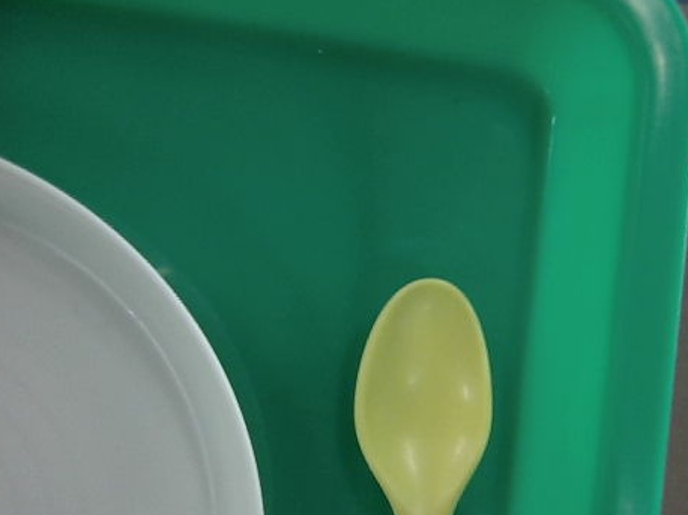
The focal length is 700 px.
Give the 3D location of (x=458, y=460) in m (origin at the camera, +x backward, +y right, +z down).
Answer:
(-0.165, 0.028, 0.049)

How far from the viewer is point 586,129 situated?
17.3 cm

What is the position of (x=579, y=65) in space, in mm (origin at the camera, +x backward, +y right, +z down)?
(-171, 58, -47)

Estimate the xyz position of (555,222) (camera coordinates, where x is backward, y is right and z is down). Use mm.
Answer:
(-179, 55, -9)

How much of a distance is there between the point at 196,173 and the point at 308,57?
4.1cm

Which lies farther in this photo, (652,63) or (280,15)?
(280,15)

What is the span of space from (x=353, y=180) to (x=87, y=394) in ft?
0.269

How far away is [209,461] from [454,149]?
98 mm

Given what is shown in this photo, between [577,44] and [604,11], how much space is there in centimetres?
1.2

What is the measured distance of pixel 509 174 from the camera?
7.18 inches

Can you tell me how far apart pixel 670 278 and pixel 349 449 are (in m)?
0.087

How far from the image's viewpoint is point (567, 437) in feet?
0.537

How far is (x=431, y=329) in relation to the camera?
17.0 centimetres

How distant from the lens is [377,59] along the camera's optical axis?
0.596 ft

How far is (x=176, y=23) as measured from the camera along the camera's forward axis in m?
0.179

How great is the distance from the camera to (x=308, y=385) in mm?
175

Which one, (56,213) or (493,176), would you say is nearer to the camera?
(56,213)

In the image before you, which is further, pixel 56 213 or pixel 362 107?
pixel 362 107

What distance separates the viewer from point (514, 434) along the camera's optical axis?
177mm

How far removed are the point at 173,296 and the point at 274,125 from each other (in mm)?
54

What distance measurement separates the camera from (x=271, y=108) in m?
0.179
